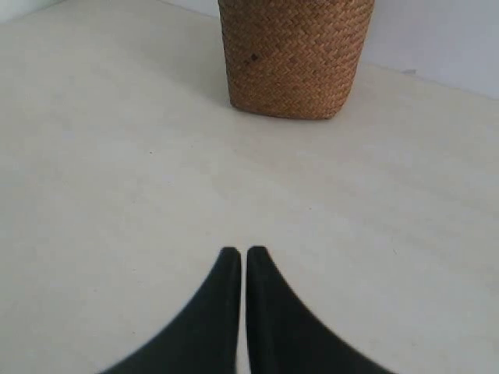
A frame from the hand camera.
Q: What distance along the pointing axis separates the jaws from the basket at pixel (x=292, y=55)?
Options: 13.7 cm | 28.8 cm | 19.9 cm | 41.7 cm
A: 41.7 cm
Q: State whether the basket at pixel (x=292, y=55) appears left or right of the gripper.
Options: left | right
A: right
